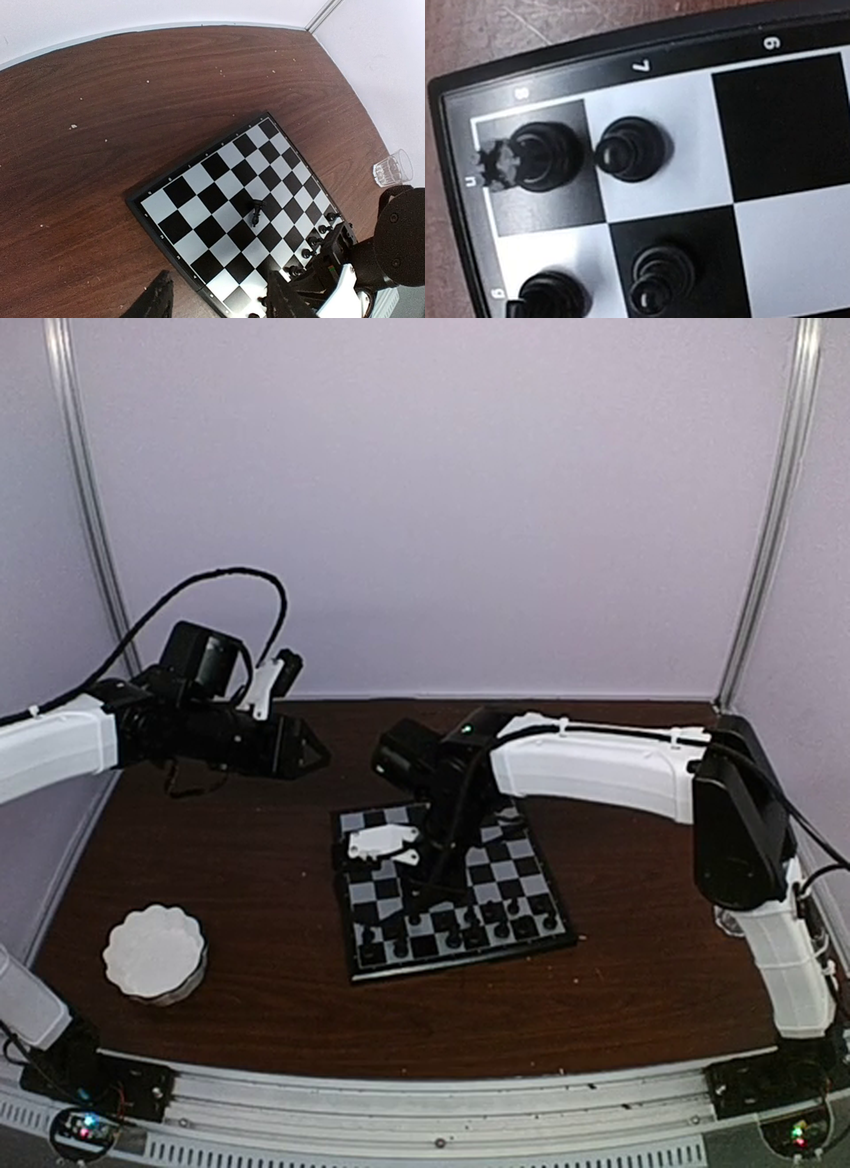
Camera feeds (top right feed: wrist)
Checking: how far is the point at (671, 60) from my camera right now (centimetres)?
Maybe 11.6 cm.
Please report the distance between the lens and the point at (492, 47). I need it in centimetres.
It's roughly 14.2 cm from the lens.
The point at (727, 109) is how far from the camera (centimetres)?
11.4 cm.
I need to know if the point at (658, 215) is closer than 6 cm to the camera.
Nope.
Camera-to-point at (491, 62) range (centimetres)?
It's about 12.6 cm away.
